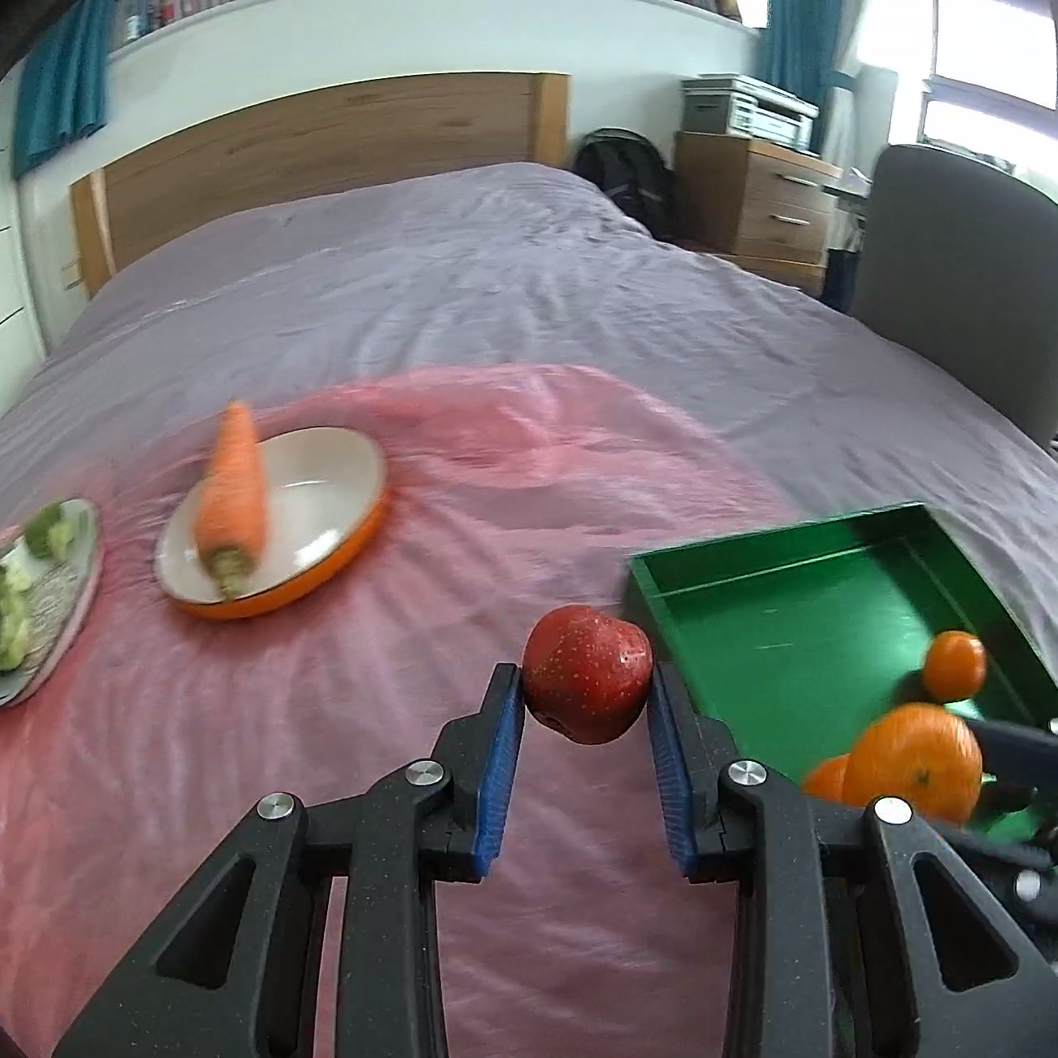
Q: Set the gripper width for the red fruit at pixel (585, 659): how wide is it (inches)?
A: About 1.1 in, judging by the image.
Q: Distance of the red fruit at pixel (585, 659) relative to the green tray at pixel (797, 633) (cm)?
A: That's roughly 17.6 cm.
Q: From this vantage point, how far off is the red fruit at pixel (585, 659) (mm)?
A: 103 mm, roughly.
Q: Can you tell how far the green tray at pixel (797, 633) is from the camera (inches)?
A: Looks like 9.4 in.
